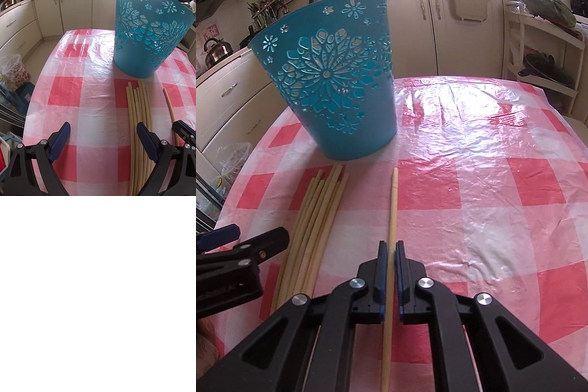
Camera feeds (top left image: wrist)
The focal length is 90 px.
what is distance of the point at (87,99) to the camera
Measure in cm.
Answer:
14.4
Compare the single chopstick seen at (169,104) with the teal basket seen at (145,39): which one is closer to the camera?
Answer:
teal basket
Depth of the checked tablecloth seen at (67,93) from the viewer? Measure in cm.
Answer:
14.7
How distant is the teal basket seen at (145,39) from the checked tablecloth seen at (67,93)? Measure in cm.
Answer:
14.2
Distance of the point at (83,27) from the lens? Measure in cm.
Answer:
84.8
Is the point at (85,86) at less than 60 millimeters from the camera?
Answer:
no
